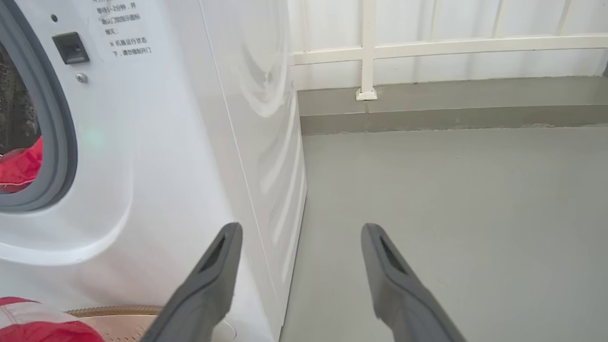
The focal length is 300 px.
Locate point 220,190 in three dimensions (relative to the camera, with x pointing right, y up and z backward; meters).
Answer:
(-0.078, -0.018, -0.275)

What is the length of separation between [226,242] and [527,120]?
1.212 meters

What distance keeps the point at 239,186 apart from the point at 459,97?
3.461 feet

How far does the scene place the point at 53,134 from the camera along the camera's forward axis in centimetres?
27.9

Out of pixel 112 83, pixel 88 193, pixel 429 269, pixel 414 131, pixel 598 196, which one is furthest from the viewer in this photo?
pixel 414 131

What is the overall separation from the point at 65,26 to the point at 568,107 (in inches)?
50.03

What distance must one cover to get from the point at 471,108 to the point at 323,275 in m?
0.786

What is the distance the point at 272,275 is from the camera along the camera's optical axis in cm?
43.3

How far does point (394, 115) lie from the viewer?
107.4 centimetres

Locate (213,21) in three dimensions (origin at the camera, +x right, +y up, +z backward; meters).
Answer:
(-0.075, 0.123, -0.260)

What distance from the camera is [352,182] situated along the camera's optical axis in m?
0.874

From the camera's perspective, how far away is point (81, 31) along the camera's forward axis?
0.749 feet

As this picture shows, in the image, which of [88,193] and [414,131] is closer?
[88,193]

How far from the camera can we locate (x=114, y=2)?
0.198 metres

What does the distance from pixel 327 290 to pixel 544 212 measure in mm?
545

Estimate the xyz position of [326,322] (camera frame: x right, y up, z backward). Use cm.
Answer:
(4.0, -27.2, -51.5)

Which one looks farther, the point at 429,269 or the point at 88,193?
the point at 429,269

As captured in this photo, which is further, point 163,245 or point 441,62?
point 441,62

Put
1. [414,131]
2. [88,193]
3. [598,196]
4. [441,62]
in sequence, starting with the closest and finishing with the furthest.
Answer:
[88,193] → [598,196] → [414,131] → [441,62]

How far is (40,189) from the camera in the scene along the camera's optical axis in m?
0.324

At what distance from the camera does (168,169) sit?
0.874 ft

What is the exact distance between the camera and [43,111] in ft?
0.872

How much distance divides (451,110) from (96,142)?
1.037 meters
